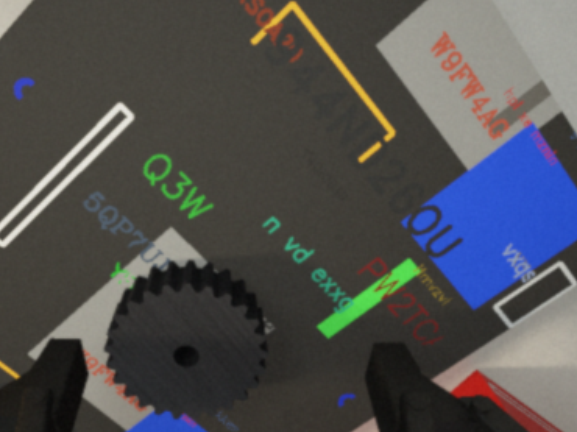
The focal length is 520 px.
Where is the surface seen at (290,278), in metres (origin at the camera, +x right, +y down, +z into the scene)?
(0.000, 0.018, 0.150)

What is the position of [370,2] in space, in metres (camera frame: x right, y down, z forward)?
(0.018, -0.050, 0.127)

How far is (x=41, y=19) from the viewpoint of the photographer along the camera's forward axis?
0.388 ft

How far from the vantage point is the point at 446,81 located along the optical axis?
136mm

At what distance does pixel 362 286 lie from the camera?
0.153m

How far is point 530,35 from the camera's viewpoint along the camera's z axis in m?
0.167

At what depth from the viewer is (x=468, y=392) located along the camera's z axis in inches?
8.04

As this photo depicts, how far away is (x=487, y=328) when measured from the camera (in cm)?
16.4

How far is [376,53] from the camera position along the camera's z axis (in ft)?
0.430

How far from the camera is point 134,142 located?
13.1 cm

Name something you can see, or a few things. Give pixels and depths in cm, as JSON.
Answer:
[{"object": "book", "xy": [223, 139], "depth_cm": 13.4}, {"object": "gear", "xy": [192, 323], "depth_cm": 13.4}]
